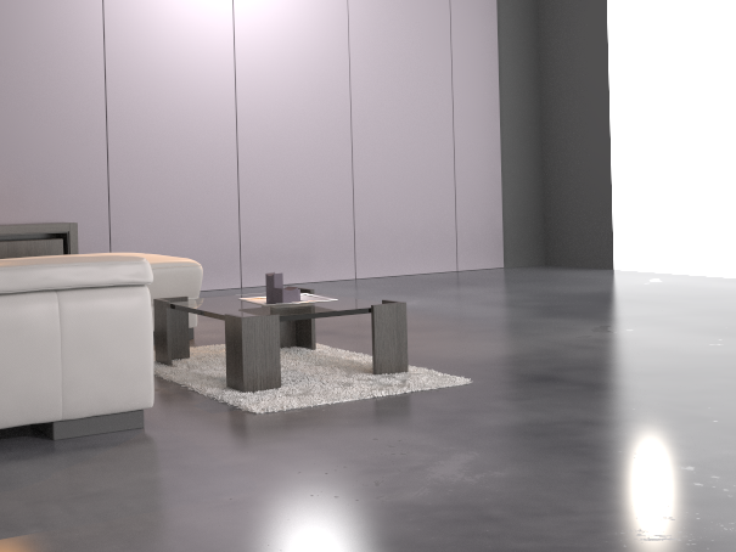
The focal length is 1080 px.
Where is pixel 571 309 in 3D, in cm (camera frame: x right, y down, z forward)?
(117, 19, 623)

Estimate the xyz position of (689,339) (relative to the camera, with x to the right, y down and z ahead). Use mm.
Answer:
(1456, 286, 4942)

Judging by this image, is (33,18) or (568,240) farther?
(568,240)

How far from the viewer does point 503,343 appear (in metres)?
4.98

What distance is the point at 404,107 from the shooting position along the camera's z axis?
8792 mm

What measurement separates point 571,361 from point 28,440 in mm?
2188

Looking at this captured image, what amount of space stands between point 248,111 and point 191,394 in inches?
176

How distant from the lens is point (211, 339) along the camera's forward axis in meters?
5.36

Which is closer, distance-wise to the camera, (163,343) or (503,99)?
(163,343)

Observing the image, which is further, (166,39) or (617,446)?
(166,39)

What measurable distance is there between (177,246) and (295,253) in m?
0.97

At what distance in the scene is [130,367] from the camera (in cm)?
333

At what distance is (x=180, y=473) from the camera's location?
284cm

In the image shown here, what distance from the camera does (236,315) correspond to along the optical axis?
3.91 m

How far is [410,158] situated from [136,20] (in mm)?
2527

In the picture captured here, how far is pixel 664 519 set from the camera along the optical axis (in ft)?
7.75

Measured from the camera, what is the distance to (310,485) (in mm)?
2696

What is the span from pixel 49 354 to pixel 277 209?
5.12 meters

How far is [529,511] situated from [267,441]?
0.97 metres

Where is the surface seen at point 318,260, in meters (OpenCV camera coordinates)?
(-0.39, -0.12, 8.46)

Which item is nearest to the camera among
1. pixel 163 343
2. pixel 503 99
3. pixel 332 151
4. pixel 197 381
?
pixel 197 381

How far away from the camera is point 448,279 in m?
8.46

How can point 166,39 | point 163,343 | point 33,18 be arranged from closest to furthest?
point 163,343, point 33,18, point 166,39
